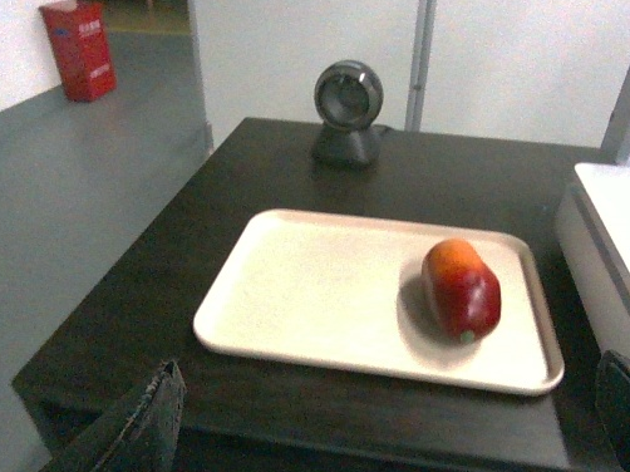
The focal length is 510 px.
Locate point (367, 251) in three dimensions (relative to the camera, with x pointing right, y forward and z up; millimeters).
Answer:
(55, 531, -17)

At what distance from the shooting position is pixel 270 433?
349mm

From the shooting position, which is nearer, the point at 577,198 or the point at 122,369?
the point at 122,369

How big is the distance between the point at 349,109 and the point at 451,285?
13.95 inches

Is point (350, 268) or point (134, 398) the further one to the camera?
point (350, 268)

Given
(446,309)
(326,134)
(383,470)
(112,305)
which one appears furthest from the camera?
(326,134)

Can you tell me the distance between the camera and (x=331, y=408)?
363 mm

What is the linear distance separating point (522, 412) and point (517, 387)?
1.9 centimetres

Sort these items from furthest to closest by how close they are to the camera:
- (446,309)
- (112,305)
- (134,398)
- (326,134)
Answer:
(326,134), (112,305), (446,309), (134,398)

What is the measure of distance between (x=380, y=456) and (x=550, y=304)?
22.7 centimetres

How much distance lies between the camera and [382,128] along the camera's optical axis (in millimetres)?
825

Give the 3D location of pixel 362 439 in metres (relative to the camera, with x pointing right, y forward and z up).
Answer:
(0.033, 0.341, -0.142)

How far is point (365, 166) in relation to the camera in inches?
27.83

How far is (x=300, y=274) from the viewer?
0.50 m

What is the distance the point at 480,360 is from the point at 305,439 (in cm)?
15.5

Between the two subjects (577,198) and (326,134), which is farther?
(326,134)

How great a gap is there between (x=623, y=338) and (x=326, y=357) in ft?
0.72

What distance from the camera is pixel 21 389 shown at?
0.39 m

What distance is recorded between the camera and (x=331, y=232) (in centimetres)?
56.1

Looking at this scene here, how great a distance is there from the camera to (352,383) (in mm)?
382

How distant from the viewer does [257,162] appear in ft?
2.35

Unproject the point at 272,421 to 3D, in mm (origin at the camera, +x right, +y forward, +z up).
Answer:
(-30, 356, -133)

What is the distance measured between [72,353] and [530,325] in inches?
15.17
